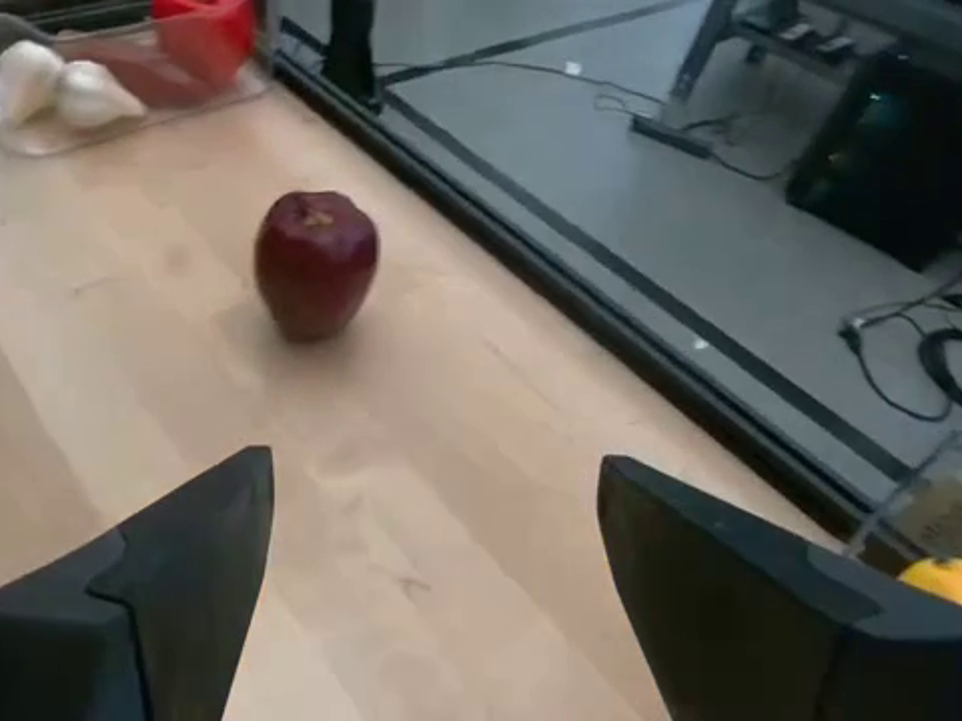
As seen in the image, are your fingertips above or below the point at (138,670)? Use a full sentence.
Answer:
In the image, the fingertips are above the point at (138,670).
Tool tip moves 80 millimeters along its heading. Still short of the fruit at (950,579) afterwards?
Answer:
Yes
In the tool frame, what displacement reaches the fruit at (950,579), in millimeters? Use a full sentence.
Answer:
The TCP reaches the fruit at (950,579) after a tool-frame translation of 229 millimeters to the right, 128 millimeters down and 129 millimeters forward.
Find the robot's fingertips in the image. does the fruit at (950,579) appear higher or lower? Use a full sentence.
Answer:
In the image, the fruit at (950,579) appears lower than the robot's fingertips.
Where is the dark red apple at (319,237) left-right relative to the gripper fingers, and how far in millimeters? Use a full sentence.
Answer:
The left/right displacement of the dark red apple at (319,237) relative to the tool tip is 45 millimeters to the left.
